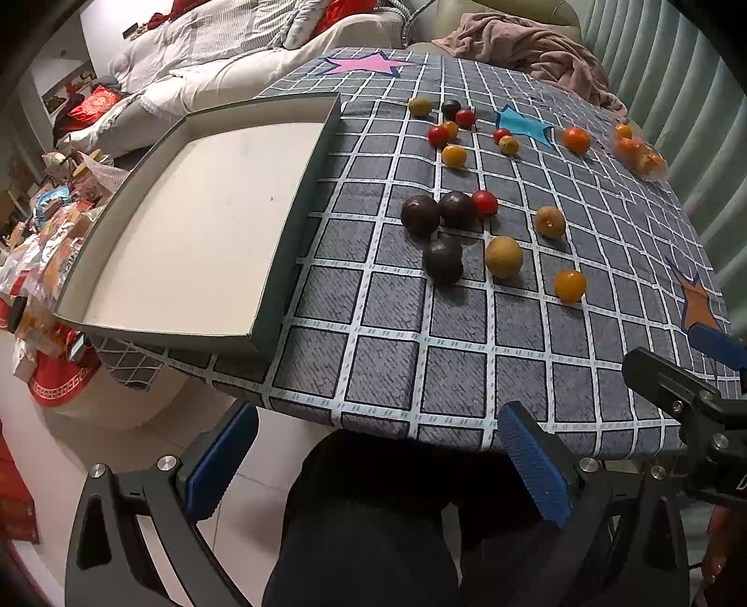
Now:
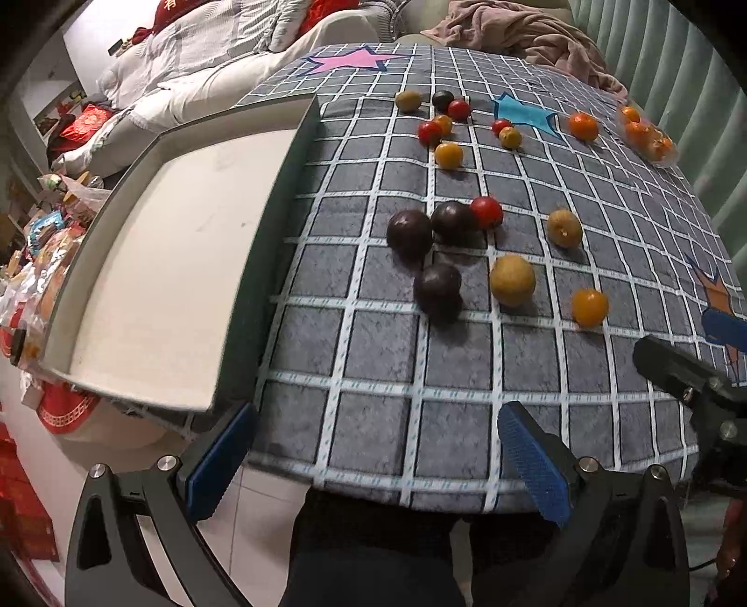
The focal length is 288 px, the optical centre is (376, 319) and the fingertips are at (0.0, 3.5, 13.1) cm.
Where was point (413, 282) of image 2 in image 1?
[422, 254]
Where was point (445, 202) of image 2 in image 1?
[450, 193]
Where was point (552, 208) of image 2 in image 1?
[540, 205]
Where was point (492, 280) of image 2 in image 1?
[487, 256]
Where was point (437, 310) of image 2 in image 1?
[441, 277]
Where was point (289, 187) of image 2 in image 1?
[315, 172]
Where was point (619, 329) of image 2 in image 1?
[597, 308]
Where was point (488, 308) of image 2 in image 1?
[483, 279]
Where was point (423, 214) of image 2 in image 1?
[432, 199]
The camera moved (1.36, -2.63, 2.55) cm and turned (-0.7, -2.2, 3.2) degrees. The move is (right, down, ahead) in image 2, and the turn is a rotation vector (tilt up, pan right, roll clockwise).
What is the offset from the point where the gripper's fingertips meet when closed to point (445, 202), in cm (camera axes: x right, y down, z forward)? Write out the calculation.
Same point in image 1: (450, 193)
Lens distortion: too large to triangulate
Depth ≈ 15.8 cm
Right of the camera ≈ 4.1 cm
Down from the camera ≈ -6.9 cm
From the fingertips = (right, down, depth) − fingertips = (4.1, -6.9, 15.8) − (0.0, 3.5, 13.1) = (4.1, -10.4, 2.7) cm
If I closed now, would that point be between the fingertips? no
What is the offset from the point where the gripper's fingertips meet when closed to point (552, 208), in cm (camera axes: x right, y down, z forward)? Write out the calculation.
Same point in image 1: (540, 205)
Lens distortion: too large to triangulate
Depth ≈ 17.8 cm
Right of the camera ≈ 13.4 cm
Down from the camera ≈ -8.4 cm
From the fingertips = (right, down, depth) − fingertips = (13.4, -8.4, 17.8) − (0.0, 3.5, 13.1) = (13.4, -11.9, 4.7) cm
If I closed now, would that point be between the fingertips? no
